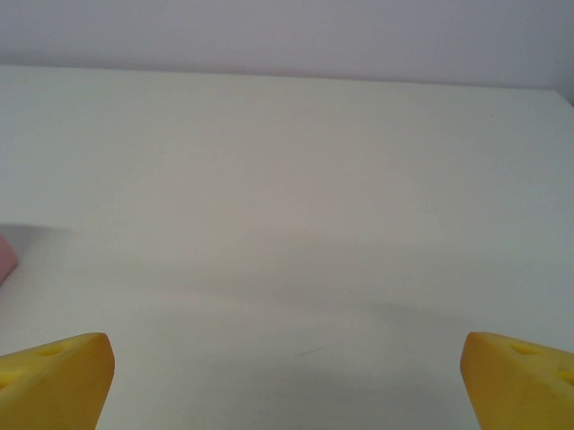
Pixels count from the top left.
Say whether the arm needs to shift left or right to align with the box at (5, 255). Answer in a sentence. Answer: Relative to the gripper, the box at (5, 255) is on the left.
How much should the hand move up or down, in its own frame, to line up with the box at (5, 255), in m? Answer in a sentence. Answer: The up/down move of the end effector in its own frame that lines it up with the box at (5, 255) is 0.047 meters down.
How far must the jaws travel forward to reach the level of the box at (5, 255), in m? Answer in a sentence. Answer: Measured along the approach axis, the fingertips are short of the box at (5, 255) by 0.118 meters.
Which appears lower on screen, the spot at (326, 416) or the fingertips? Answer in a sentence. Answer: In the 2D image, the spot at (326, 416) appears lower than the fingertips.
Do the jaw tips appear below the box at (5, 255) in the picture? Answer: Yes.
